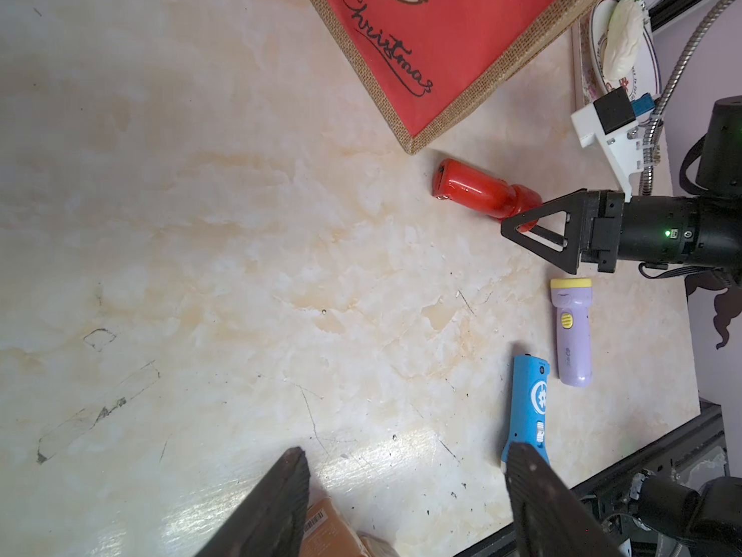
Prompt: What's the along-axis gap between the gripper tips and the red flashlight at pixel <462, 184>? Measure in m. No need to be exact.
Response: 0.27 m

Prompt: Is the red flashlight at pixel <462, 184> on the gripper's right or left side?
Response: right

